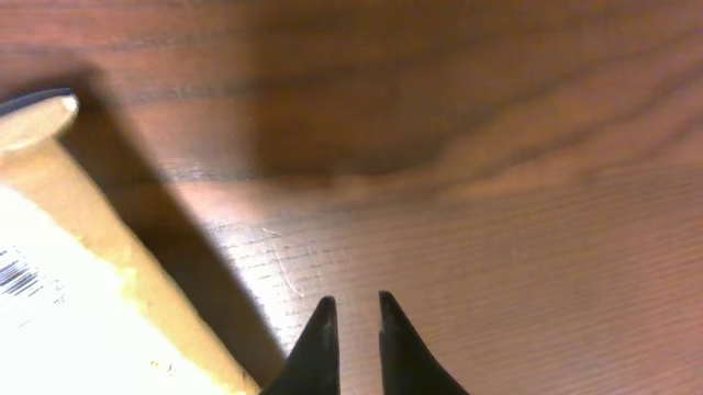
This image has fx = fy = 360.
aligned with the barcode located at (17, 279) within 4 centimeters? no
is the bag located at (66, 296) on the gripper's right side no
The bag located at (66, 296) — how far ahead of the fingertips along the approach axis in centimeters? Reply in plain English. Along where the gripper points, the separation between its tips and the bag located at (66, 296) is 1.7 centimeters.
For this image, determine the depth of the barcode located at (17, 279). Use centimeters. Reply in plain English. The distance from the camera to the barcode located at (17, 279) is 11.0 centimeters.
